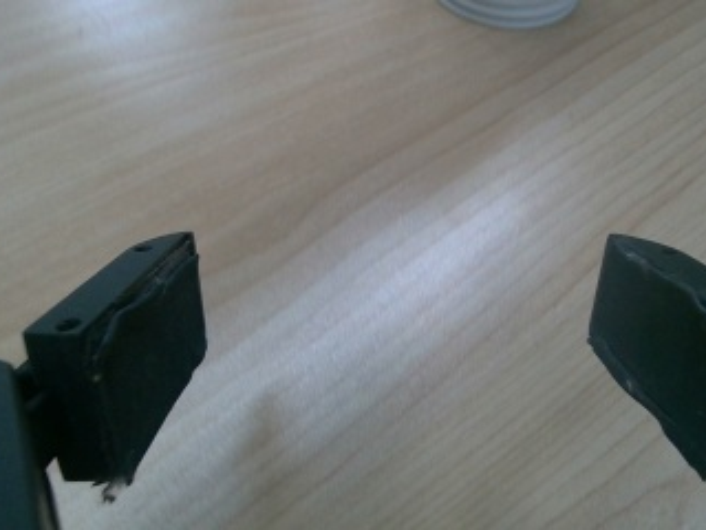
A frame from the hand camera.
Point column 294, row 153 or point column 276, row 51, farther from camera? Probably point column 276, row 51.
Next: point column 464, row 281 or point column 499, row 34, which is closer to the camera? Point column 464, row 281 is closer to the camera.
I want to know how far point column 338, row 126 is from the camera. Answer in centimeters. I'd say 18.1 centimeters.
I wonder if point column 287, row 195 is further away from the camera than point column 376, row 36. no
Between point column 294, row 153 and point column 376, row 36, what's the distance in centimeters? Somewhere around 7.4 centimeters.
I need the actual distance from point column 338, row 126 to point column 276, row 51, not the on-screen one. Answer in centimeters. Somewhere around 5.0 centimeters.
